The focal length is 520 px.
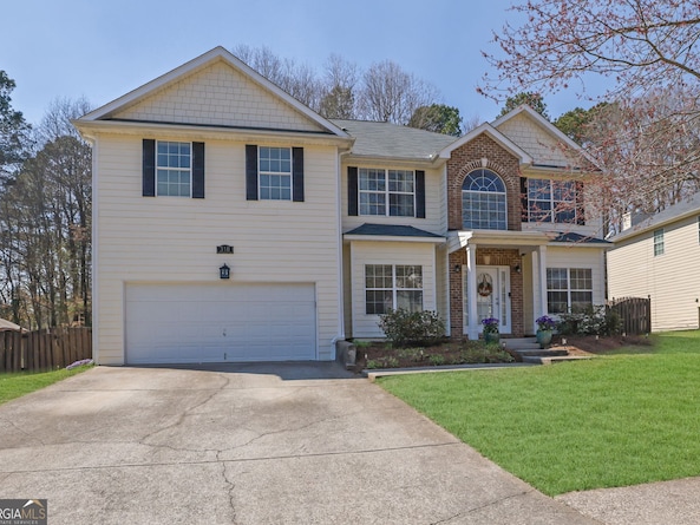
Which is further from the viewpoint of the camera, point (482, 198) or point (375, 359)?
point (482, 198)

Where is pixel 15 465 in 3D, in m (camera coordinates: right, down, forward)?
(-3.36, 2.04, 5.16)

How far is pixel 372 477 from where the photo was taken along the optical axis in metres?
4.80

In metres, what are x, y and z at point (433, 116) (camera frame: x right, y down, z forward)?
(5.02, -8.76, 30.87)

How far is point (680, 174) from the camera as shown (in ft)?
20.9

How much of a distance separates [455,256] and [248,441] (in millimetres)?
10279

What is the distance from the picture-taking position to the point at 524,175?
1611cm

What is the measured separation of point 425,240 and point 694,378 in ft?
24.3

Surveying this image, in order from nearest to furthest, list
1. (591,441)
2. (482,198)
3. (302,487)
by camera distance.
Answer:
(302,487)
(591,441)
(482,198)

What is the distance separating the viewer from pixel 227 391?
358 inches

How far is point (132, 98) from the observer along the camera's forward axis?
1295 centimetres

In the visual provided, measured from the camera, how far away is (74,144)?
88.2 ft

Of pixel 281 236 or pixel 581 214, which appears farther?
pixel 281 236

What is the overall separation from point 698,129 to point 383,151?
952cm

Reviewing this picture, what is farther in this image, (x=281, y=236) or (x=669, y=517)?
(x=281, y=236)

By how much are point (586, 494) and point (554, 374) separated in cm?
536

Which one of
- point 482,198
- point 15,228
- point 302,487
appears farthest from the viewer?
point 15,228

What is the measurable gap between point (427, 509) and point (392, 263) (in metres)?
10.5

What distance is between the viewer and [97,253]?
12.4 metres

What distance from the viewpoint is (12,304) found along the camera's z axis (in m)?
28.4

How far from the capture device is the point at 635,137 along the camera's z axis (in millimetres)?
6473

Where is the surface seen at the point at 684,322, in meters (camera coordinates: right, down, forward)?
(13.46, 2.42, 20.83)

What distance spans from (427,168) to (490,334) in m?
5.40
